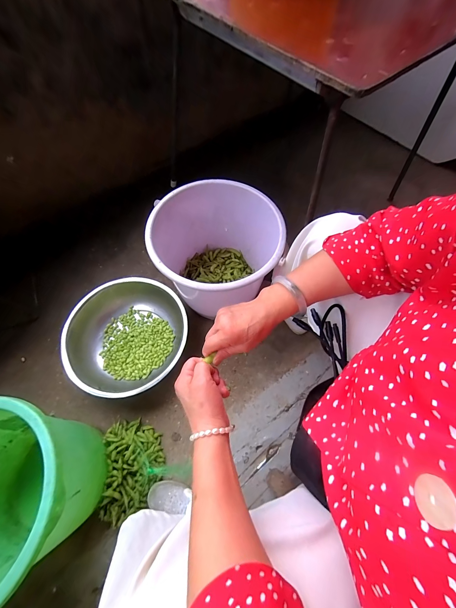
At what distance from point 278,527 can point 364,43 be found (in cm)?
71.9

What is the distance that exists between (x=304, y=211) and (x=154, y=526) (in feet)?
3.429

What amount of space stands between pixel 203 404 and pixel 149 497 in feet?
1.679

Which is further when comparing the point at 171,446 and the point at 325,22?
the point at 171,446

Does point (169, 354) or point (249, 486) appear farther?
point (169, 354)

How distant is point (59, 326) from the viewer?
32.25 inches

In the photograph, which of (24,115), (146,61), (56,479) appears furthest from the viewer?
(146,61)

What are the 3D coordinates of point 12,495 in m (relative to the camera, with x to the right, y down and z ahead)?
(-0.553, 0.491, 0.621)

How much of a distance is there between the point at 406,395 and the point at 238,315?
201 mm

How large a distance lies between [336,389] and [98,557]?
725 mm

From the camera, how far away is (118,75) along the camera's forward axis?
0.767m

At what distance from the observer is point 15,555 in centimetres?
51.9

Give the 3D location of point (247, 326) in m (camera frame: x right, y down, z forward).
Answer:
(0.026, 0.031, 0.328)

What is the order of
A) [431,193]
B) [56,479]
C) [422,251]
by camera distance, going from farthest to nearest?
[431,193] > [56,479] > [422,251]

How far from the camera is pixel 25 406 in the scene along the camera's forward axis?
447 mm

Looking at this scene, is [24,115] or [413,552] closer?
[413,552]

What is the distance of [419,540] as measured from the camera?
0.455 feet

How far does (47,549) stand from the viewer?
0.489m

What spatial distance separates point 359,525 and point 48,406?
2.772 ft

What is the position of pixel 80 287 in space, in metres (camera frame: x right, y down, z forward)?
(-0.566, -0.063, 0.929)

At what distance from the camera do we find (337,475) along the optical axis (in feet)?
0.760

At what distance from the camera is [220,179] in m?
0.674

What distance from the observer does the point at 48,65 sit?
0.697 metres
